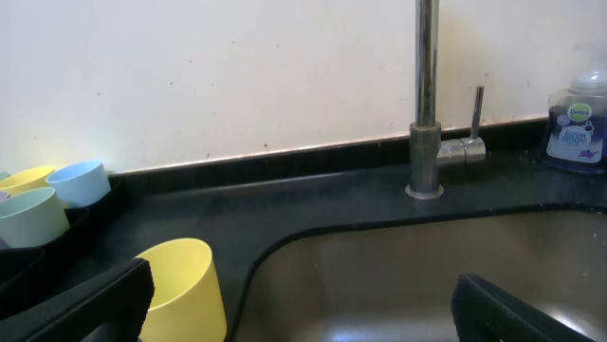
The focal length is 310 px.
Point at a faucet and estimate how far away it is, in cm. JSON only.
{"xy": [434, 153], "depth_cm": 37.2}
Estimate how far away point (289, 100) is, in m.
0.463
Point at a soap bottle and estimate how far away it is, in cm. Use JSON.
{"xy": [574, 151], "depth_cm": 39.1}
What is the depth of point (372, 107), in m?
0.462
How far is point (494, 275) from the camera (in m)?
0.390
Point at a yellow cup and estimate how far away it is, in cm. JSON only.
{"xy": [186, 314], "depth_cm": 21.9}
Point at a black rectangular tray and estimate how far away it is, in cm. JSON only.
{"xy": [34, 265], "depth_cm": 34.2}
